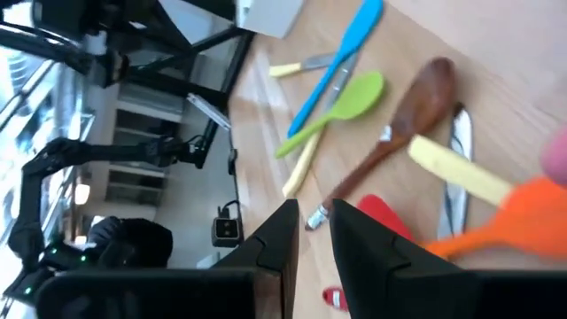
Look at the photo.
<question>Can you tell how far the orange spatula at pixel (524, 217) is from the camera? Use millimetres. Digits only.</question>
<answer>140</answer>
<question>how far up or down should you move the gripper, in its own frame, to line up on the orange spatula at pixel (524, 217)? Use millimetres.</question>
<answer>down 19</answer>
<question>To get my fingers lined up with the orange spatula at pixel (524, 217), which way and how far do I move sideways? Use millimetres.</question>
<answer>right 108</answer>
